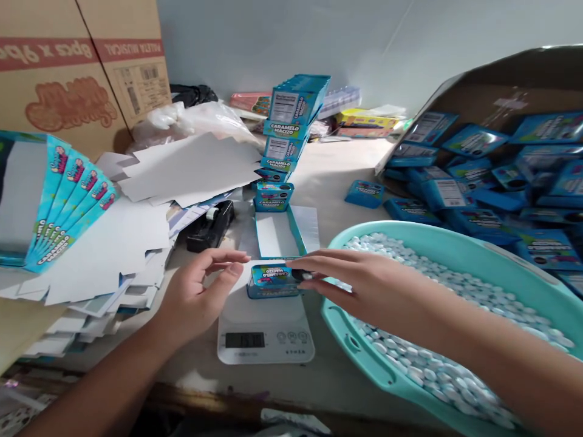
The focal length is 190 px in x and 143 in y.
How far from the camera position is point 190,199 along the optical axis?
355 mm

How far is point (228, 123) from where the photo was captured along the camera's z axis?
52.8cm

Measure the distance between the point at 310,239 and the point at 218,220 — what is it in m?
0.211

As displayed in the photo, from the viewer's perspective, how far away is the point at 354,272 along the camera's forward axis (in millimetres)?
170

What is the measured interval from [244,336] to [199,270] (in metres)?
0.173

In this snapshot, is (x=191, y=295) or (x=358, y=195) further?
(x=358, y=195)

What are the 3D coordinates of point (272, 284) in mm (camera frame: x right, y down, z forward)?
(-23, 104, 230)

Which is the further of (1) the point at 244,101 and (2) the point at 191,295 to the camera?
(1) the point at 244,101

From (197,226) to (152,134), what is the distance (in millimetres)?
401

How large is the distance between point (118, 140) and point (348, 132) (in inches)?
33.61

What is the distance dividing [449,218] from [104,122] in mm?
818

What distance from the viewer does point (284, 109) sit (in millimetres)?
360

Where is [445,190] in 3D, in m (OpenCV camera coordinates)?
(0.334, -0.085, 0.551)

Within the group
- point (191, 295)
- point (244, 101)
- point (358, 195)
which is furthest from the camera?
point (244, 101)

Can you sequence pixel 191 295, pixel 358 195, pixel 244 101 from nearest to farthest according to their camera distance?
pixel 191 295
pixel 358 195
pixel 244 101

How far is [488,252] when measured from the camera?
384 millimetres

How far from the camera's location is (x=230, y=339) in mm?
254

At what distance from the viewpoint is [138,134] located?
1.406ft

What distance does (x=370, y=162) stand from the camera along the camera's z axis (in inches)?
31.84

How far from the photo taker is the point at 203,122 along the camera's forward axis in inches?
18.65

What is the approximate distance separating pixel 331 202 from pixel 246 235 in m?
0.277

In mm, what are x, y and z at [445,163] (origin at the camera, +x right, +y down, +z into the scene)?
(423, -209, 698)

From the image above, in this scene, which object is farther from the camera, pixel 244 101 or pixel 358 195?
pixel 244 101
